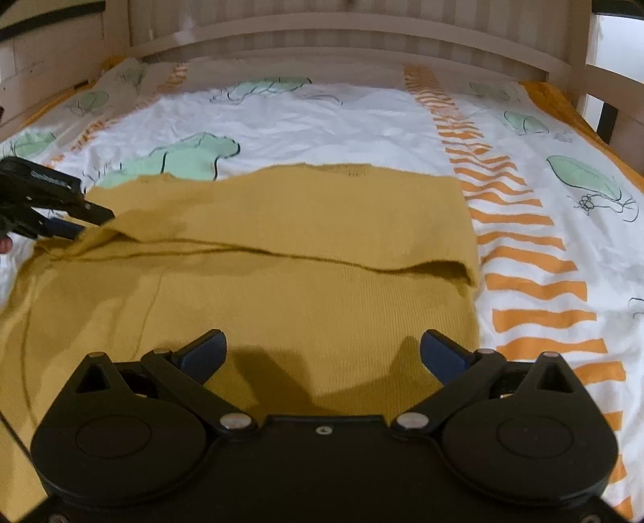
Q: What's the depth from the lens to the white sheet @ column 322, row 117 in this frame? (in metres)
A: 0.442 metres or so.
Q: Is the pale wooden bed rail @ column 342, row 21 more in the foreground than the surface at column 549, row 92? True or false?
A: False
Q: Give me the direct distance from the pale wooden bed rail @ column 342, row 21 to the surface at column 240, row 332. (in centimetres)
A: Looks like 107.2 centimetres.
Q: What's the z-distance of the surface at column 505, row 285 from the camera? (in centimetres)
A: Somewhere near 17.9 centimetres.
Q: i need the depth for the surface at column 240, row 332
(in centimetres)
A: Roughly 15.3 centimetres.
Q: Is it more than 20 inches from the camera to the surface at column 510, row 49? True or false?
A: True
